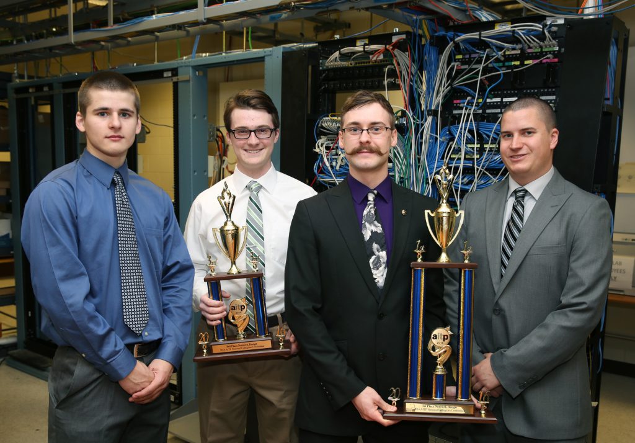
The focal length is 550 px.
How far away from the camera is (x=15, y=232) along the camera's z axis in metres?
4.48

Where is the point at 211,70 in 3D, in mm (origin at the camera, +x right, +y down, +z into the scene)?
(-1304, -1863, 6758)

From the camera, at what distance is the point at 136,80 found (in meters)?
3.50

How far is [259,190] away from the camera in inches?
81.4

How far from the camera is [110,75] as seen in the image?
5.68 ft

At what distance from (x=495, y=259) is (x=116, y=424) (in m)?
1.32

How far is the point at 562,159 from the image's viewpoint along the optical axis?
6.88 ft

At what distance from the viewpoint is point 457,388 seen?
1598mm

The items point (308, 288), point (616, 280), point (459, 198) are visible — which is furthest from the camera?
point (616, 280)

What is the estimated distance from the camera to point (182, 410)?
3180 millimetres

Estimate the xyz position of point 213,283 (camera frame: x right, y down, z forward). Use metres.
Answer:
(-0.34, 0.20, 1.79)

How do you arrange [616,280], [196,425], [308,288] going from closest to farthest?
[308,288], [196,425], [616,280]

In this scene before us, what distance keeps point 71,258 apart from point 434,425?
1.80 metres

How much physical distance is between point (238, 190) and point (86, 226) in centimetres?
59

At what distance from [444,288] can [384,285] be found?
0.36m

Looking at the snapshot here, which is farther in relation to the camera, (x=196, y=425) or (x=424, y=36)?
(x=196, y=425)

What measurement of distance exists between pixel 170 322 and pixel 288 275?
1.48 ft

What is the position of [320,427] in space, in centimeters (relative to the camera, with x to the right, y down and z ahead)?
(1, 62, 166)

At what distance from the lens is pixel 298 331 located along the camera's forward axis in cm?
166

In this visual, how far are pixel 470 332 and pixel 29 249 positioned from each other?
4.30ft

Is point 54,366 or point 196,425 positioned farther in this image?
point 196,425

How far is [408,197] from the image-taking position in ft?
5.74

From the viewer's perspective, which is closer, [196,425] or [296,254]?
[296,254]
